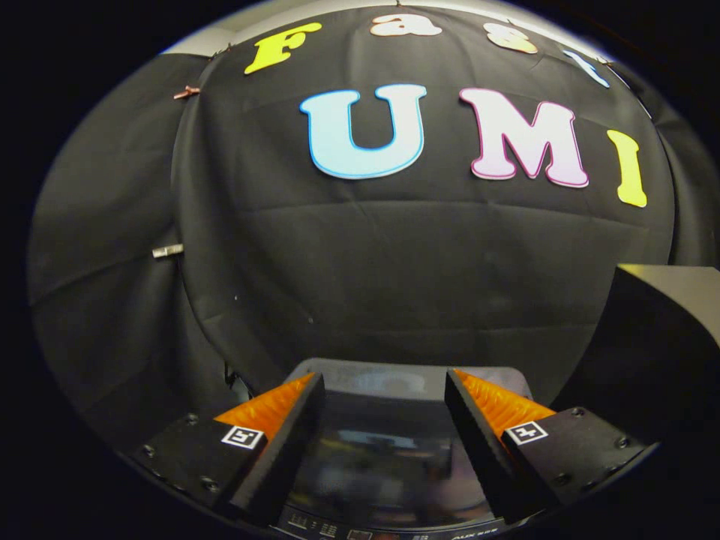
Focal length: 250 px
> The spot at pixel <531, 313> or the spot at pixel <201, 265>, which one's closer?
the spot at pixel <531, 313>
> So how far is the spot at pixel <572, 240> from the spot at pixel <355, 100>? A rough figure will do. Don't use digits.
seven hundred twenty-three millimetres
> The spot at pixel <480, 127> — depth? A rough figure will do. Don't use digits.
four hundred fifty-seven millimetres
